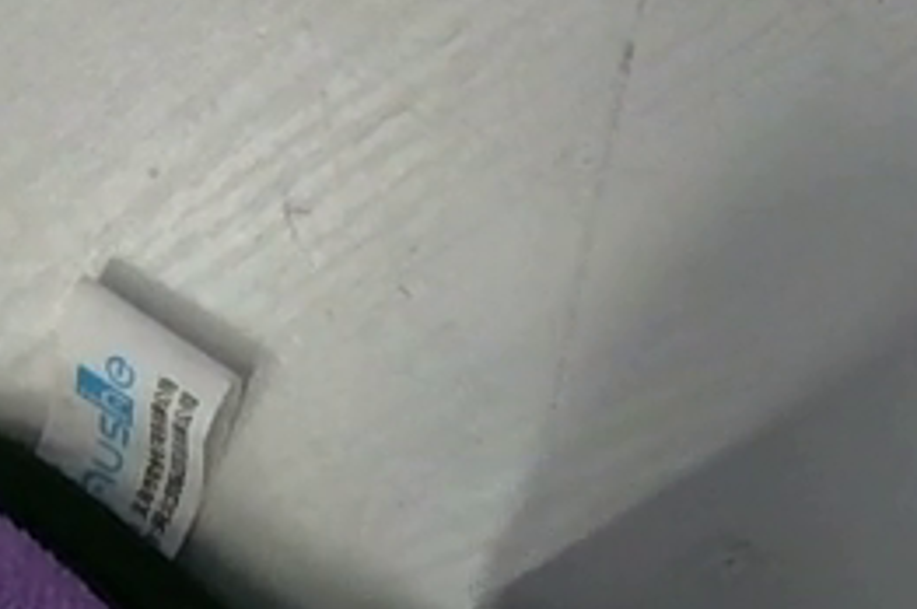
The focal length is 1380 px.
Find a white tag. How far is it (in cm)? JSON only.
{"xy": [148, 449], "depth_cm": 15.2}
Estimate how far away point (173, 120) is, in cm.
13.4
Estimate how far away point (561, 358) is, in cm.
13.3
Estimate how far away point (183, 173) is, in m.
0.14
